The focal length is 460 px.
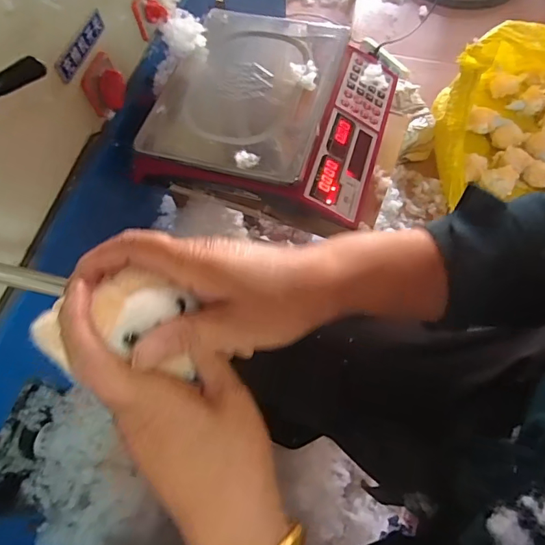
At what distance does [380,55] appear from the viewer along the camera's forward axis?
1.299 m

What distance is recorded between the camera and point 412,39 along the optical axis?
1390mm

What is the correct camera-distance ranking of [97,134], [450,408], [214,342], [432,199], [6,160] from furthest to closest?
[432,199]
[97,134]
[6,160]
[450,408]
[214,342]

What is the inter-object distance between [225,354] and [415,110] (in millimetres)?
1136

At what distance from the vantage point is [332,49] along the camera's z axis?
657 millimetres

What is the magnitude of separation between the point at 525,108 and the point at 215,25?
0.974 m

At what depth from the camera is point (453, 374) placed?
42.6cm

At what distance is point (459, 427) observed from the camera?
1.327ft

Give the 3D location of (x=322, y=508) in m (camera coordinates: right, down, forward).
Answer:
(0.082, 0.377, 0.766)

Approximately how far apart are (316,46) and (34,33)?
1.208 feet

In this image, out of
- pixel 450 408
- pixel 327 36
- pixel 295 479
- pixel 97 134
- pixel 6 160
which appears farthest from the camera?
pixel 295 479

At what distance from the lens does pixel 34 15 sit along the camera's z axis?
0.446 meters

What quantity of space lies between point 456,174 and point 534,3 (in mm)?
1186

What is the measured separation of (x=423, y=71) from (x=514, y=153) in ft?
1.366

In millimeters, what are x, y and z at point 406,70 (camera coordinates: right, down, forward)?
(402, -607, 1335)

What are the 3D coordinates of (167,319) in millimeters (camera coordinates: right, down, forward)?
(-54, 24, 242)

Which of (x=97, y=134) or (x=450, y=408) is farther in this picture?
(x=97, y=134)

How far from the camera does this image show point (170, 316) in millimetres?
243

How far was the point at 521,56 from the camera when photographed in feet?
4.073

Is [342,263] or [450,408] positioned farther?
[450,408]

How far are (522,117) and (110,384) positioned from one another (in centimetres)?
136.5

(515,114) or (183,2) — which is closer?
(183,2)

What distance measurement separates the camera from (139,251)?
25.0 centimetres
